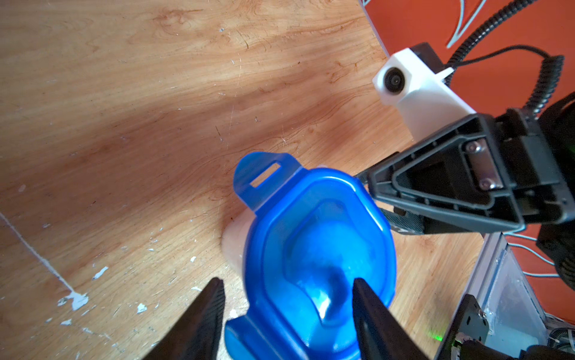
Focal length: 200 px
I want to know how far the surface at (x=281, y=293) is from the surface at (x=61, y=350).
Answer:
As the crow flies, the surface at (x=281, y=293) to the surface at (x=61, y=350) is 18.8 cm.
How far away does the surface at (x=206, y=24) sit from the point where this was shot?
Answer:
Relative to the camera, the surface at (x=206, y=24) sits at a depth of 24.8 cm.
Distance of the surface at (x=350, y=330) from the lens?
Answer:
The depth of the surface at (x=350, y=330) is 9.7 cm.
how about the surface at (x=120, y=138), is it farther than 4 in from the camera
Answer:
Yep.
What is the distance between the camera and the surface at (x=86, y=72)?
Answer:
The estimated depth of the surface at (x=86, y=72) from the camera is 18.6 cm.
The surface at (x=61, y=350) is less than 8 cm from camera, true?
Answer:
Nope.
